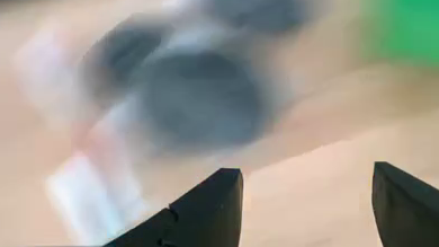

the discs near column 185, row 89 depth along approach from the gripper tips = 17.3 centimetres
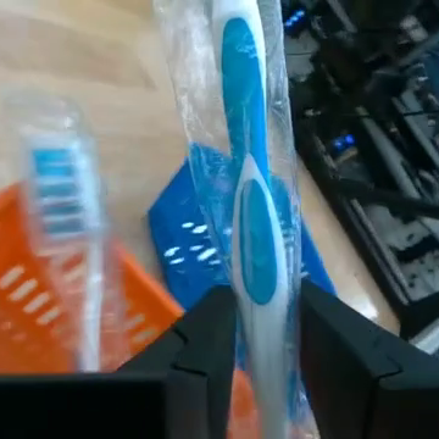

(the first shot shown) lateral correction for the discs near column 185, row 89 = left
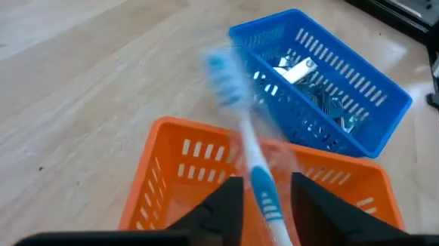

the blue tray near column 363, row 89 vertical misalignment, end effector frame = 1.6 centimetres up
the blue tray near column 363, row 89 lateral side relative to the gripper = right
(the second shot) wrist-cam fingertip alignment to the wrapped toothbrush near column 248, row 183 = 0.5 centimetres to the left / 3.3 centimetres up
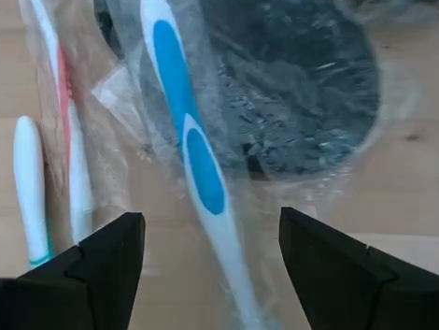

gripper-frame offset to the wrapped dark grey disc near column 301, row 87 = 3.9 centimetres to the right / 4.3 centimetres up / 3.2 centimetres forward
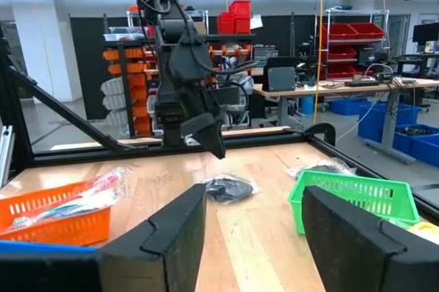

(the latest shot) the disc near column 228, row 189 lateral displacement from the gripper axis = 0.3 centimetres to the left
